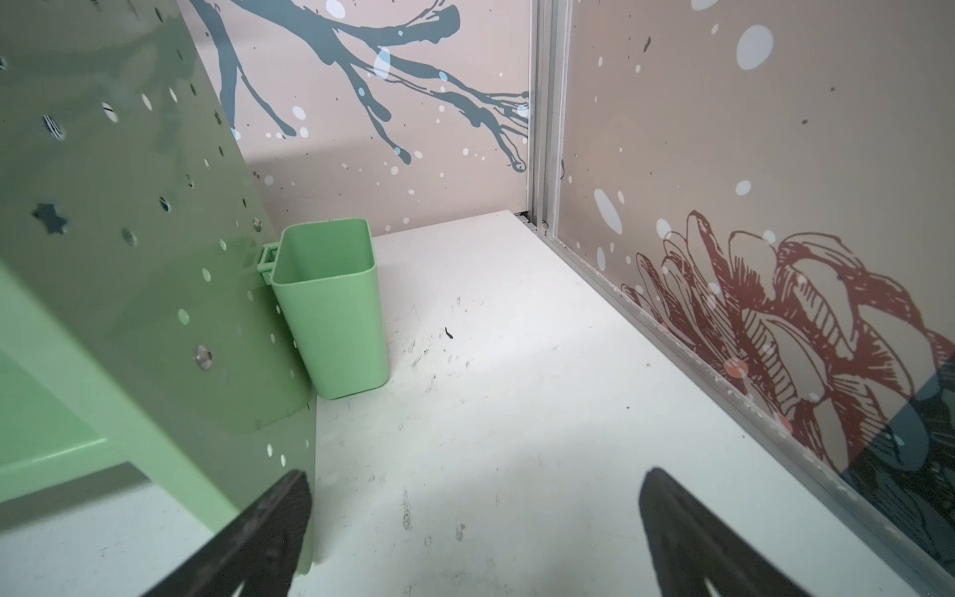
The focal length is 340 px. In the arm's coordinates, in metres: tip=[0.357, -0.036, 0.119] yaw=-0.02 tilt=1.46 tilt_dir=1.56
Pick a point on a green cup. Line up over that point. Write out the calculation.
Green cup: pixel (331, 310)
Spot straight below the gripper: below the image
Gap right in the image ~ -0.089 m
Gap up in the image ~ 0.119 m
Image right, in the arm's axes = (cos(yaw), sin(yaw)) = (cos(-0.02), sin(-0.02)) = (1.000, -0.020)
Image up, in the arm's axes = (-sin(yaw), cos(yaw)) = (0.020, 1.000)
Move = gap right * image right + gap up * image up = -0.089 * (1.000, -0.020) + 0.119 * (0.020, 1.000) = (-0.087, 0.121) m
Target = tip + move = (0.357, -0.036) + (-0.087, 0.121) = (0.270, 0.085) m
Length of the move = sqrt((-0.087)**2 + 0.121**2) = 0.149 m
Already lined up (within 0.02 m)? 0.149 >= 0.02, so no
